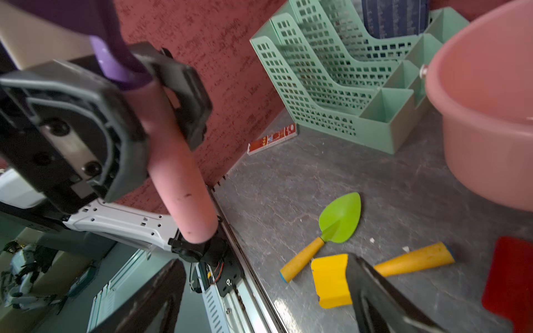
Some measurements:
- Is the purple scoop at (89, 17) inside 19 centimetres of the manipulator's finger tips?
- yes
